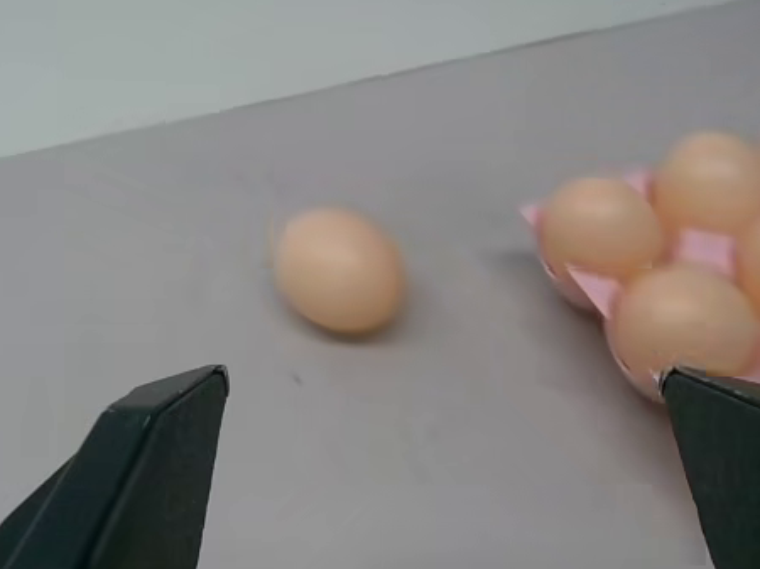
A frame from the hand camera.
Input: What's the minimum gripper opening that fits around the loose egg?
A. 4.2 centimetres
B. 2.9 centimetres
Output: A.
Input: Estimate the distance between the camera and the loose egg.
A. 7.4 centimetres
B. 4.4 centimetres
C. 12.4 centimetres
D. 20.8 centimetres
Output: D.
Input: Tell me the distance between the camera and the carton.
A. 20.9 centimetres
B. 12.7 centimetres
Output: A.
